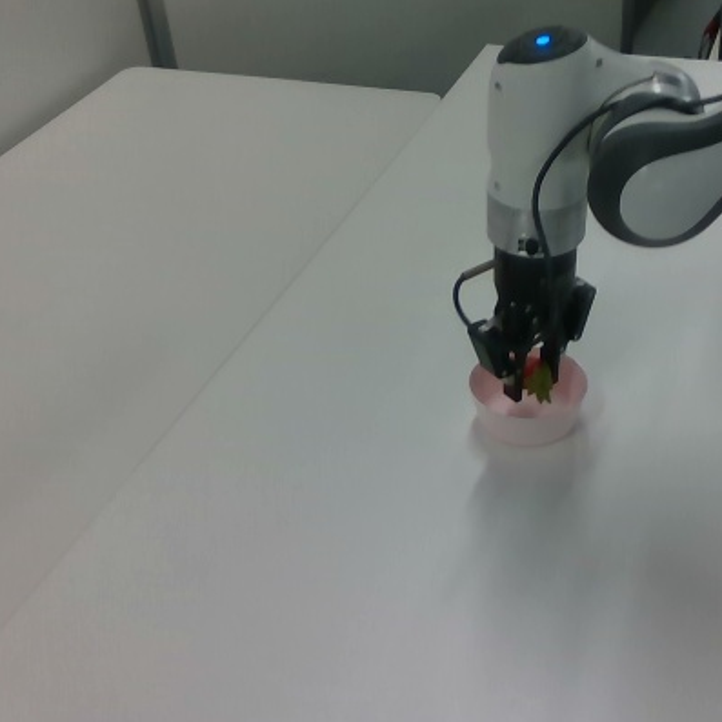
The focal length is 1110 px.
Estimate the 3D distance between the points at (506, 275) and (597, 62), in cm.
20.5
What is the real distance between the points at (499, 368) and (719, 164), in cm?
30.8
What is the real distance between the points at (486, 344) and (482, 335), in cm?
0.9
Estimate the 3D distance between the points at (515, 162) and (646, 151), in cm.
12.9
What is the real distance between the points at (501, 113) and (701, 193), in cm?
17.4
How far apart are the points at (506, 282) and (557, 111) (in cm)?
17.6
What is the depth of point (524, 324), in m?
1.010
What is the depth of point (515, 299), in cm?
98.1
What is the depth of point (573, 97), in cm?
85.6
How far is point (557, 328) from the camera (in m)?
1.034
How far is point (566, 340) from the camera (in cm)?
106.9
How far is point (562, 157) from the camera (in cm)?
88.2
